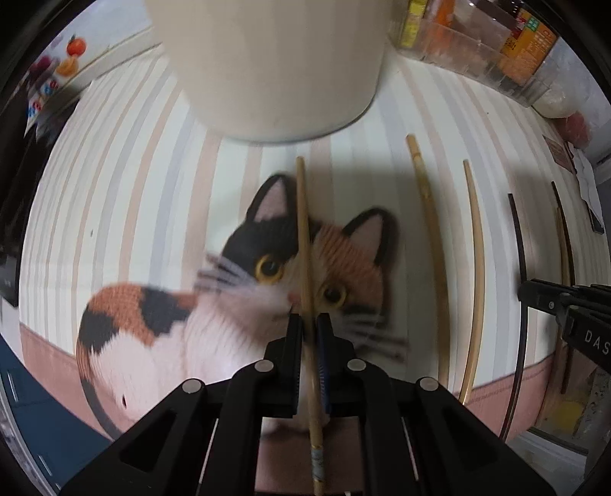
Let me check the distance from the spot at pixel [191, 161] to the spot at pixel [312, 300]. Measure in inches. Return JSON.
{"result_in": 5.3}
camera to the spot at pixel [119, 304] distance pls
Measure in inches. Return JSON.
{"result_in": 5.1}
Which is the closer of the two, the spot at pixel [222, 437] or the spot at pixel [224, 117]? Return JSON.
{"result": "spot at pixel [222, 437]"}
Estimate the camera's range to the spot at pixel [312, 300]. Measure in inches. Return JSON.
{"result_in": 5.1}
What depth would a depth sensor at the camera report for the spot at pixel [293, 226], in inches? Return JSON.
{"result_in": 5.5}
If you measured straight from the spot at pixel [224, 117] to the spot at pixel [293, 226] with a ruler, what would you get, in inches? Return JSON.
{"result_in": 3.4}
